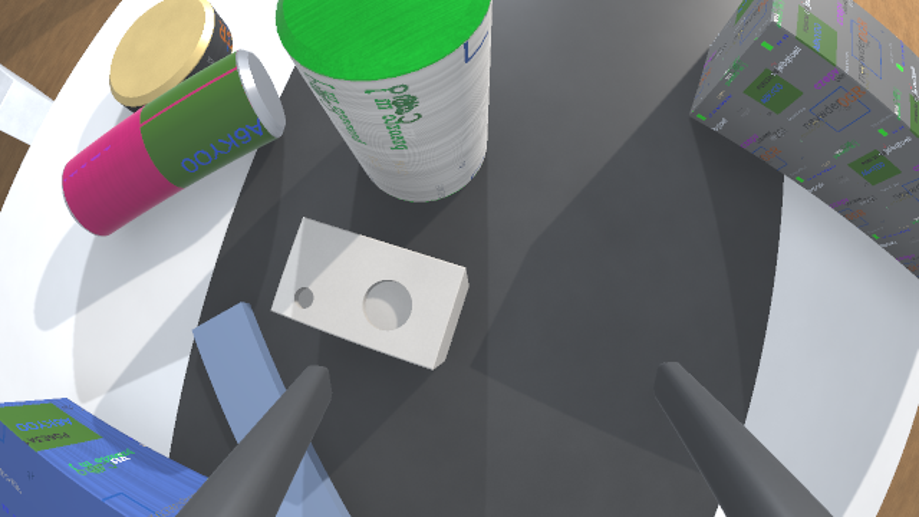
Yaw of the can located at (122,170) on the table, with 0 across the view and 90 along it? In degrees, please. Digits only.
23
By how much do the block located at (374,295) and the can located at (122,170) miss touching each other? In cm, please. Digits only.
6
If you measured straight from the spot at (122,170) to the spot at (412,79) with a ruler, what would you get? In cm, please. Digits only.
18
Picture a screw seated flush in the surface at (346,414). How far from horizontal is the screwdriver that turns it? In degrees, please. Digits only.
90
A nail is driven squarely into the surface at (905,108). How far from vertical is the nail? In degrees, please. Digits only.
0
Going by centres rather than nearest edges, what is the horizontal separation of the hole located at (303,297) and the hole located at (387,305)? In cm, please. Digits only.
3
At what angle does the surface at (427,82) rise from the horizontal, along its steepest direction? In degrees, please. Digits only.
90
